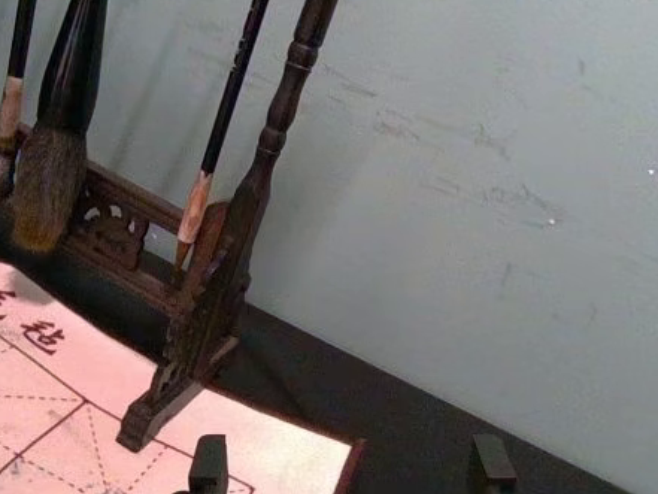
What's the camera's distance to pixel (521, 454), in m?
~0.398 meters

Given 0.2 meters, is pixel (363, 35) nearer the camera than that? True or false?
false

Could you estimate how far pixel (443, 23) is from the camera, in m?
~0.363 meters

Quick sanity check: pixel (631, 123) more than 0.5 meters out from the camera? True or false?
false

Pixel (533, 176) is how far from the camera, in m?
~0.373 meters

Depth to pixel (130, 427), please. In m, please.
~0.287 meters

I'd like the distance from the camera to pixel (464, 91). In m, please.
~0.371 meters

